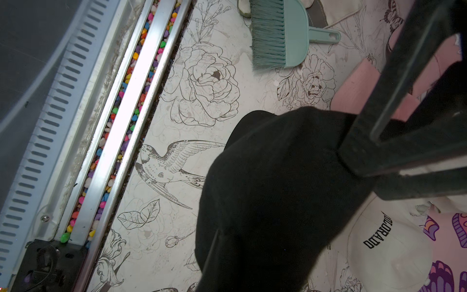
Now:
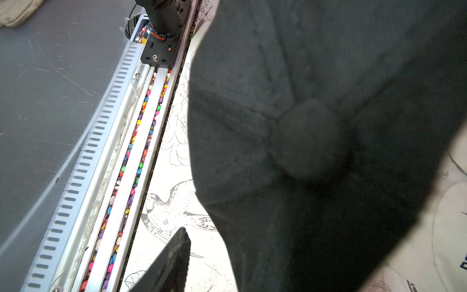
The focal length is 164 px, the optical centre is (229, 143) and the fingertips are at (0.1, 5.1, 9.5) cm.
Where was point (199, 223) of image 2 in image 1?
[192, 182]
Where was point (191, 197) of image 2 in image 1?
[188, 158]
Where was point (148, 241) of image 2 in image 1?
[141, 187]
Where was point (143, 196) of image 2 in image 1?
[138, 144]
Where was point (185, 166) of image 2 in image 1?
[187, 126]
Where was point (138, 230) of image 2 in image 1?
[131, 176]
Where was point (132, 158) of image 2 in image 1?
[126, 100]
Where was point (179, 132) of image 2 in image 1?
[184, 85]
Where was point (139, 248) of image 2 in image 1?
[132, 192]
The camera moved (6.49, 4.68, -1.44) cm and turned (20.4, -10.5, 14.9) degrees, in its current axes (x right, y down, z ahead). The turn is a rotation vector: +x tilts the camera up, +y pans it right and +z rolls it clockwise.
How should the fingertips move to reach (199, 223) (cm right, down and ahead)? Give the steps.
Same point in image 1: (192, 182)
Lens distortion: small
Corrected for the turn = (192, 182) rotated by (-20.4, 10.5, -14.9) degrees = (240, 257)
Parallax in x = 240 - 199 = 41 px
Pixels from centre = 240 - 229 = 11 px
Depth = (focal length * move right - pixels from centre * move ahead) / parallax = (164 * 6.49 - 11 * (-1.44)) / 41 = (1064.36 - (-15.84)) / 41 = 1080.2 / 41 = 26.3 cm
Right of the camera ~ -4.9 cm
Down from the camera ~ 12.1 cm
From the fingertips = (right, down, depth) - fingertips = (-4.9, 12.1, 26.3) - (0.1, 5.1, 9.5) = (-5.0, 7.0, 16.8) cm
Between the fingers? no
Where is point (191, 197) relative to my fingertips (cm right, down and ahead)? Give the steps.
Same point in image 1: (188, 158)
Lens distortion: small
Corrected for the turn = (188, 158) rotated by (-20.4, 10.5, -14.9) degrees = (230, 227)
Parallax in x = 230 - 191 = 39 px
Pixels from centre = 230 - 229 = 1 px
Depth = (focal length * move right - pixels from centre * move ahead) / parallax = (164 * 6.49 - 1 * (-1.44)) / 39 = (1064.36 - (-1.44)) / 39 = 1065.8 / 39 = 27.3 cm
Right of the camera ~ -6.2 cm
Down from the camera ~ 8.4 cm
From the fingertips = (right, down, depth) - fingertips = (-6.2, 8.4, 27.3) - (0.1, 5.1, 9.5) = (-6.3, 3.3, 17.8) cm
Between the fingers? no
